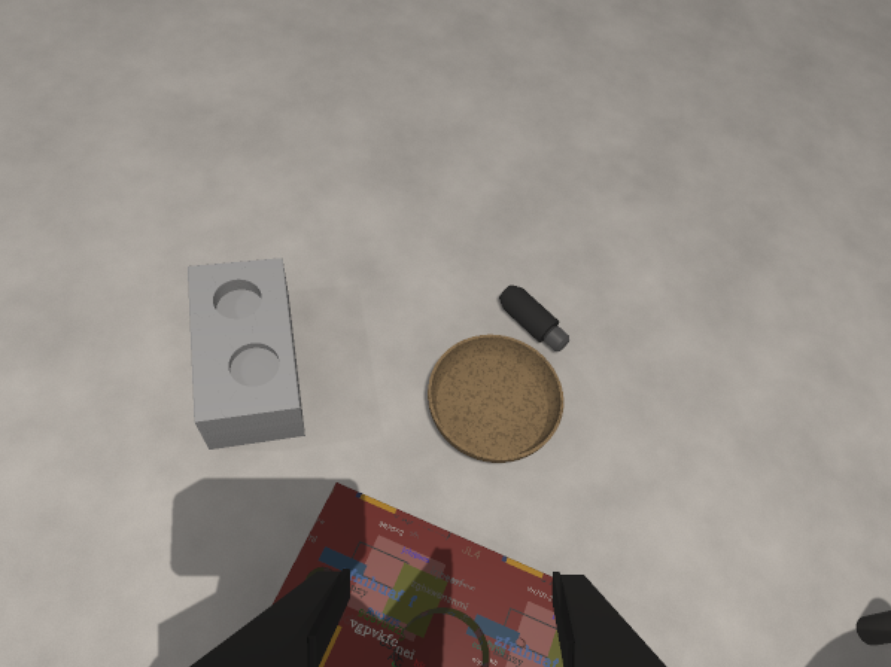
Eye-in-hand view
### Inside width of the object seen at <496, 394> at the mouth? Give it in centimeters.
Roughly 8.1 cm.

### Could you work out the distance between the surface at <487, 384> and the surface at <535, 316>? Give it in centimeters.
Roughly 5.7 cm.

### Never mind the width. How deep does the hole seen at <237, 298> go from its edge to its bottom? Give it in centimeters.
Roughly 1.1 cm.

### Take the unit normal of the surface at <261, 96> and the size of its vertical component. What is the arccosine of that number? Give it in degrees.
Roughly 0 deg.

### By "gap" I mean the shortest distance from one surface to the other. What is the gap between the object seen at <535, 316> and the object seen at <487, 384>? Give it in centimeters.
Roughly 1.5 cm.

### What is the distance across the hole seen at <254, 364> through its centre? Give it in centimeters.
Roughly 2.8 cm.

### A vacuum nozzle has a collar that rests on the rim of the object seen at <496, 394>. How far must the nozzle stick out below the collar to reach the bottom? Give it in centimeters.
Roughly 1.5 cm.

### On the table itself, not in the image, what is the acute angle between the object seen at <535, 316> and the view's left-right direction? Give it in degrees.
Roughly 46 deg.

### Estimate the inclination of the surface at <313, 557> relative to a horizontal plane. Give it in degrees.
Roughly 0 deg.

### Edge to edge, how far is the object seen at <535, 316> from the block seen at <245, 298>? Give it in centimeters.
Roughly 13.9 cm.

